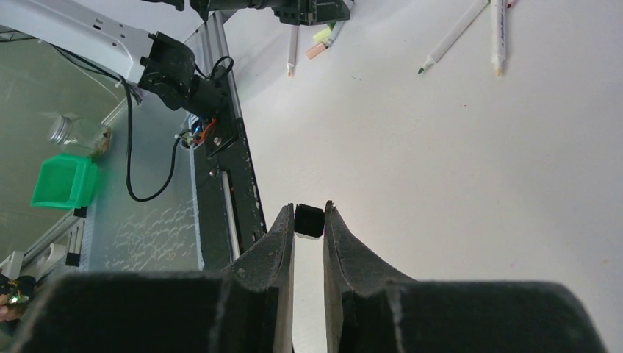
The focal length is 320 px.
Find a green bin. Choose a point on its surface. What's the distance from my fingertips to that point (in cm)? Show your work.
Where the fingertips would meet: pixel (310, 212), depth ≈ 14.9 cm
Green bin: pixel (67, 174), depth ≈ 81.4 cm
Ahead = object depth − fingertip depth = 81.4 − 14.9 = 66.5 cm
Right of the fingertips ≈ -63.8 cm
Down from the fingertips ≈ -2.2 cm
Straight-line distance = √(ahead² + right² + down²) = √(66.5² + (-63.8)² + (-2.2)²) = 92.2 cm
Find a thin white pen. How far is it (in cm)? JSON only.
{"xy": [291, 64], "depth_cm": 49.9}
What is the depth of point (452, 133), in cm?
32.2
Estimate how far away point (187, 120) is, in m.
0.629
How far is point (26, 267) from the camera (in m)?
0.825
